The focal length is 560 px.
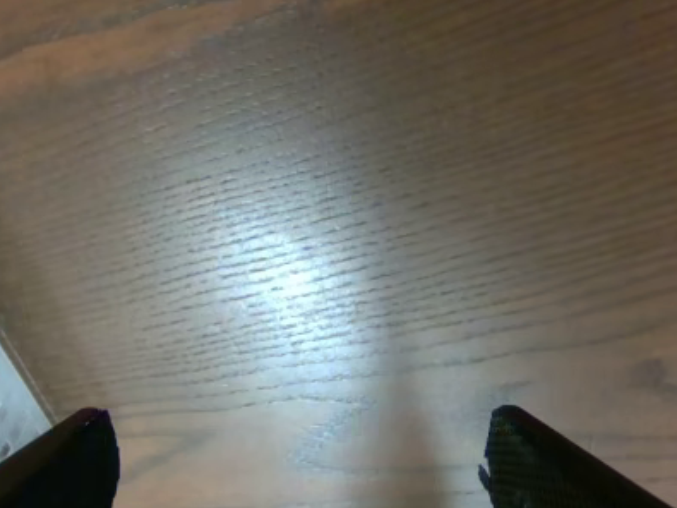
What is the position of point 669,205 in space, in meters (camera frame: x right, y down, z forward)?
(0.126, -0.019, 0.222)

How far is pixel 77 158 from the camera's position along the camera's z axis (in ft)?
0.705

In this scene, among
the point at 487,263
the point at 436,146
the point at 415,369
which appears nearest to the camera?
the point at 436,146

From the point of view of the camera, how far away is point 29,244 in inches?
9.25

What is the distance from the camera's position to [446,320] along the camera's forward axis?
0.823 feet

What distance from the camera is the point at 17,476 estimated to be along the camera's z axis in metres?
0.065

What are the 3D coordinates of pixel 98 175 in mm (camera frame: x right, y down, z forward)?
(-98, -32, 218)

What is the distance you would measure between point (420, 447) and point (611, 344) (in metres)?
0.104

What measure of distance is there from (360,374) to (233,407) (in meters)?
0.068

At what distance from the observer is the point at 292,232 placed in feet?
0.755

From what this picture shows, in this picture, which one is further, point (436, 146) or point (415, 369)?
point (415, 369)

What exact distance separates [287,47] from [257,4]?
17mm

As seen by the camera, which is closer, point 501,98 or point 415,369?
point 501,98

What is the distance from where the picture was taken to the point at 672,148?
21.1 centimetres

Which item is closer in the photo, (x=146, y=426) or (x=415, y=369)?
(x=415, y=369)

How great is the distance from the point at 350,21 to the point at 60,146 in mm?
122

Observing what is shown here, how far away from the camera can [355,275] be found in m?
0.240

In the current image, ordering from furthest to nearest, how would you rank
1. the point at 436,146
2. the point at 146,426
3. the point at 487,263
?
the point at 146,426
the point at 487,263
the point at 436,146

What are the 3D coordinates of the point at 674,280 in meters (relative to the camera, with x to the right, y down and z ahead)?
(0.137, 0.011, 0.239)

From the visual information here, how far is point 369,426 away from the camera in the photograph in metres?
0.284

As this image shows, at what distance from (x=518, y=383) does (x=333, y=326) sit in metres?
0.092

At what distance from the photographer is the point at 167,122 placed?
0.207 meters

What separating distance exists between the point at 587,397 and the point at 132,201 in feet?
0.738
